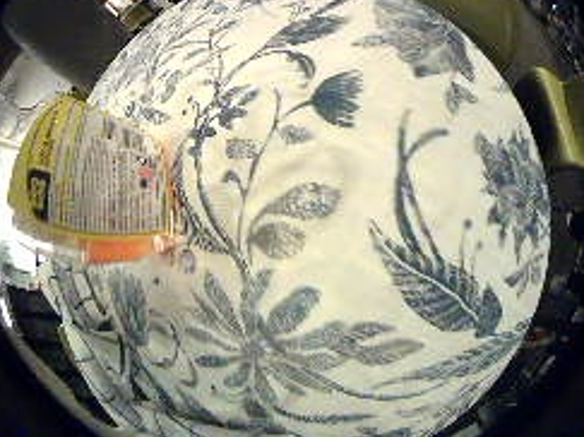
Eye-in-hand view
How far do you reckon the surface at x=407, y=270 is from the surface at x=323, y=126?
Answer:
About 83 millimetres.
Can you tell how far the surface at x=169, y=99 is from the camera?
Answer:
About 121 millimetres.
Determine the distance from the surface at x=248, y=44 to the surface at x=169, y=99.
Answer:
About 89 millimetres.
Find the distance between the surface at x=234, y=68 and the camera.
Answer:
About 103 millimetres.
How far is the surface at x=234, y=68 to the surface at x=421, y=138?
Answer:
About 138 millimetres.
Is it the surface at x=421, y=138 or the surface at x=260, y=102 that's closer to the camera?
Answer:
The surface at x=421, y=138.
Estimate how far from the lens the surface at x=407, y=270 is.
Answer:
About 77 millimetres.
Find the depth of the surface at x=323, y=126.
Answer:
About 86 millimetres.
